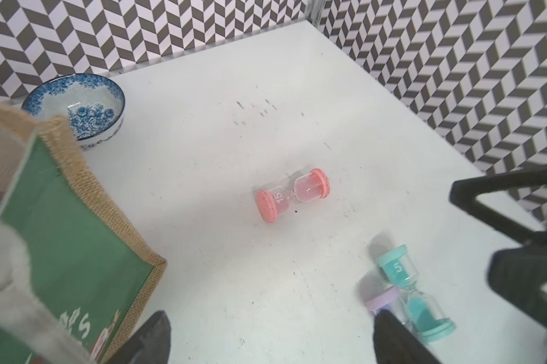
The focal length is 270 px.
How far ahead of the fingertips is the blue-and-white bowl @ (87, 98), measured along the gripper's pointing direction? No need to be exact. 0.36 meters ahead.
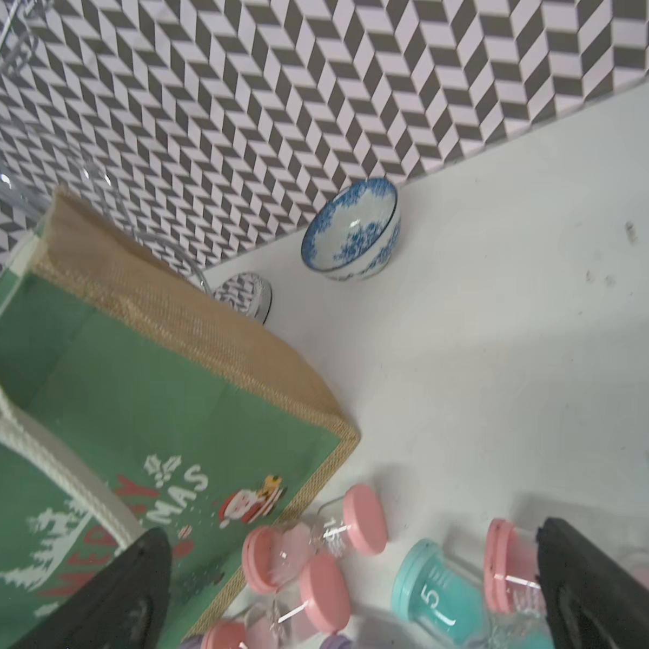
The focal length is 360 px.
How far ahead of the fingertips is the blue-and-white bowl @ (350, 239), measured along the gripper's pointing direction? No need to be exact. 0.40 meters ahead.
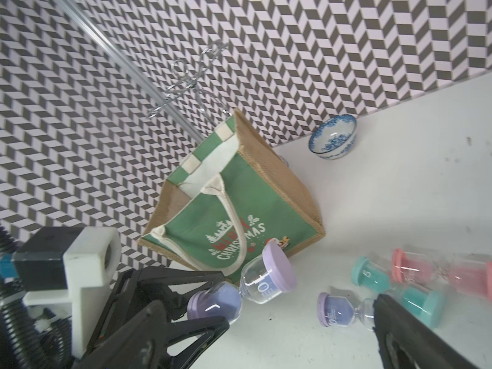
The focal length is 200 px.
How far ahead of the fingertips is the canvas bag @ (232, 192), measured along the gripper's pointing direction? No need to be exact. 0.23 meters ahead.
